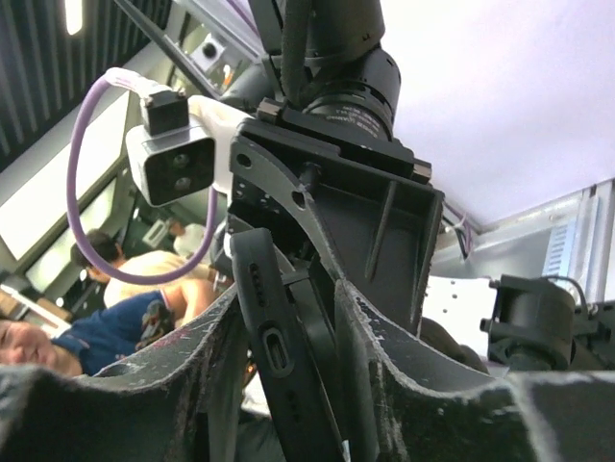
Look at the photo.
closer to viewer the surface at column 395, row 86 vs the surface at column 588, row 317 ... The surface at column 395, row 86
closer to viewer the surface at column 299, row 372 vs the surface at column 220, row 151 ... The surface at column 299, row 372
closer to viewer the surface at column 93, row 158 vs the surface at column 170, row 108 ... The surface at column 170, row 108
